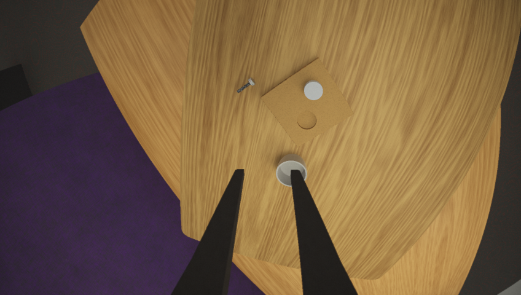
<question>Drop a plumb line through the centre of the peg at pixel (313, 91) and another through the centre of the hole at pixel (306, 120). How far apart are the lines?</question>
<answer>38 mm</answer>
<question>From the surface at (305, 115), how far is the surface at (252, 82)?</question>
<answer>72 mm</answer>
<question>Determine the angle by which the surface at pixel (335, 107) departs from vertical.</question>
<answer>90°</answer>
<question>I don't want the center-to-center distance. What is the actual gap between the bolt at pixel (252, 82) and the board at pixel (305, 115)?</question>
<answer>16 mm</answer>
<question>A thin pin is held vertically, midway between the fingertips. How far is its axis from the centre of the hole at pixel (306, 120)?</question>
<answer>32 mm</answer>
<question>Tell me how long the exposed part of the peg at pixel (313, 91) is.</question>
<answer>11 mm</answer>
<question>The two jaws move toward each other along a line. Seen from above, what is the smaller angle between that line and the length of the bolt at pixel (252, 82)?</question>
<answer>36°</answer>
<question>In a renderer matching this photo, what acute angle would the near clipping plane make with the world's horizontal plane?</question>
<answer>29°</answer>
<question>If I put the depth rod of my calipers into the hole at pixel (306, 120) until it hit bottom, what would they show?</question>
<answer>4 mm</answer>
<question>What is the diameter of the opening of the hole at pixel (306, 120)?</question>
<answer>23 mm</answer>
